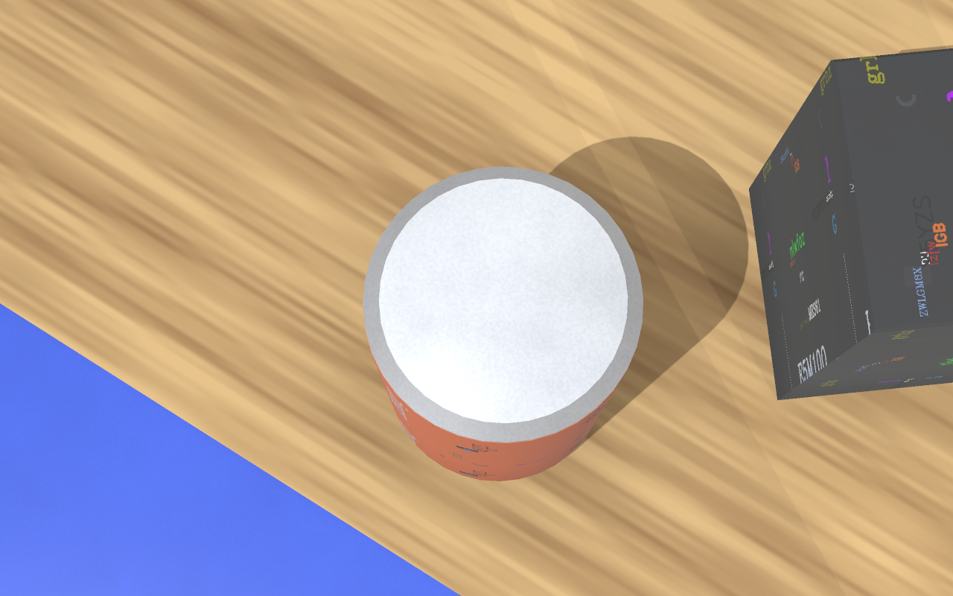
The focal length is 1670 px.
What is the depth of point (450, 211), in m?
0.392
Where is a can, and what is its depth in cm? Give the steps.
Pixel: (502, 319)
Edges: (377, 245), (613, 391)
Apparent span = √((613 - 377)² + (391 - 245)²) = 278 px
Real span ≈ 6.5 cm
Depth = focal length · real span / apparent span = 1670 · 6.5 / 278 = 39.0 cm
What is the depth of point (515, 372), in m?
0.385
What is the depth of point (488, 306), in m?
0.387
